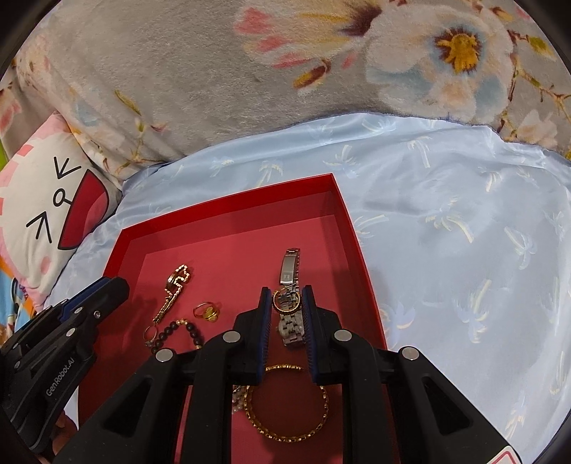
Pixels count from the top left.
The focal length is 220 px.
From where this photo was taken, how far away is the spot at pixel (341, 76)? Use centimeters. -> 21.0 cm.
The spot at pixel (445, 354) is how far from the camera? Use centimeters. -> 11.1 cm.
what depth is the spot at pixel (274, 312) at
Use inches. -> 6.4 in.
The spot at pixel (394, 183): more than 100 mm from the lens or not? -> Yes.
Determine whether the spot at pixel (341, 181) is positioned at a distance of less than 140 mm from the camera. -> No.
